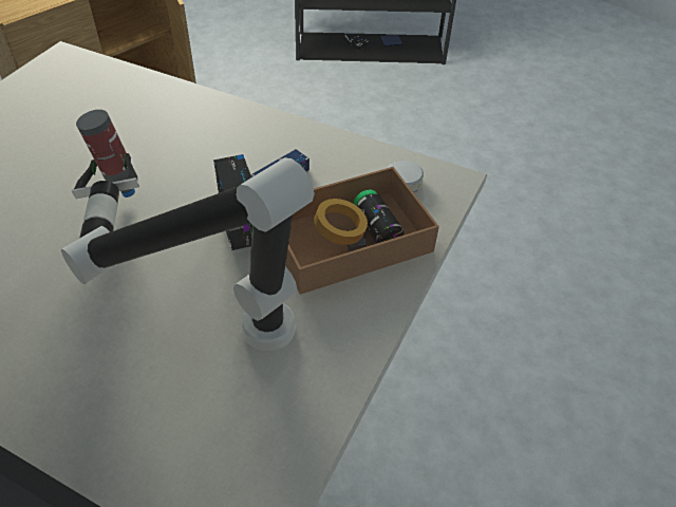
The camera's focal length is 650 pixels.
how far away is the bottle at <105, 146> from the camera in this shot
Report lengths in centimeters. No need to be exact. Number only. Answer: 128
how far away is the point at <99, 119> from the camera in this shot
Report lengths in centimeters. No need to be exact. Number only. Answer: 126
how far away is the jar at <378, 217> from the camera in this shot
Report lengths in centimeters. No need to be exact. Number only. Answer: 133
